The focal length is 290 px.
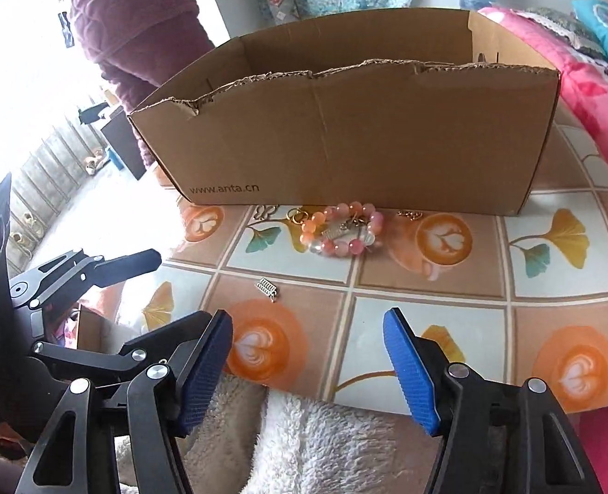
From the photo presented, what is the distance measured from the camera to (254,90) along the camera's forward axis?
0.13 metres

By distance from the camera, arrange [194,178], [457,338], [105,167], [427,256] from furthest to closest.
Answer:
[105,167] > [194,178] > [427,256] > [457,338]

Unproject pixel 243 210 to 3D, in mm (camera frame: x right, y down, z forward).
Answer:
(-49, -29, 225)

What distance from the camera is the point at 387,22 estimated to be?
0.754 ft

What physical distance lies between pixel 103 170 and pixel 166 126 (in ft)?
7.31

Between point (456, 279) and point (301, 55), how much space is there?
304 millimetres

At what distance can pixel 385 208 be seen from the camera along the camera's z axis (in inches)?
7.08

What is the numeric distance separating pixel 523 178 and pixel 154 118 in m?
0.23

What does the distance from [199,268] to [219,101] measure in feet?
0.39

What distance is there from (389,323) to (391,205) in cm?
9.0

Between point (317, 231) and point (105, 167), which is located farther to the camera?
point (105, 167)

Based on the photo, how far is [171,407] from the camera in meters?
0.06

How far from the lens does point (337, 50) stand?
0.28m

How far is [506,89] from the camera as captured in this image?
3.46 inches

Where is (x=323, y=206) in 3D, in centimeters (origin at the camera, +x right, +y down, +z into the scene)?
(1.3, -2.8, 19.6)

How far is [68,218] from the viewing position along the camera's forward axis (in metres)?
1.50

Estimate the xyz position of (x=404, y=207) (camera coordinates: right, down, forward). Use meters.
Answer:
(0.064, -0.025, 0.174)

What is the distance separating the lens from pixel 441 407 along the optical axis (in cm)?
6.3

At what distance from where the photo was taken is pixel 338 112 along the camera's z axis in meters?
0.13

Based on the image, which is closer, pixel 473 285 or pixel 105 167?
pixel 473 285

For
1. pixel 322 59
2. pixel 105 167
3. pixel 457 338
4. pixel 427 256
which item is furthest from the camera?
pixel 105 167

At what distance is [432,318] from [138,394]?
136 mm

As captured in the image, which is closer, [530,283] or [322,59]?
[530,283]
